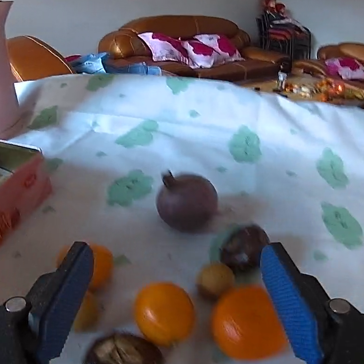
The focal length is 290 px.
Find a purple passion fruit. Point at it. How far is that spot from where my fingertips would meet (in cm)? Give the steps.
Where the fingertips would meet: at (178, 250), depth ≈ 12.9 cm
Purple passion fruit: at (187, 202), depth ≈ 22.5 cm
Forward = object depth − fingertip depth = 22.5 − 12.9 = 9.6 cm
Right of the fingertips ≈ 0.8 cm
Down from the fingertips ≈ -1.2 cm
Straight-line distance = √(forward² + right² + down²) = √(9.6² + 0.8² + (-1.2)²) = 9.7 cm
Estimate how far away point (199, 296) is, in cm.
18.9
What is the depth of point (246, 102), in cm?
39.9
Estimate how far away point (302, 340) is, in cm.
6.5
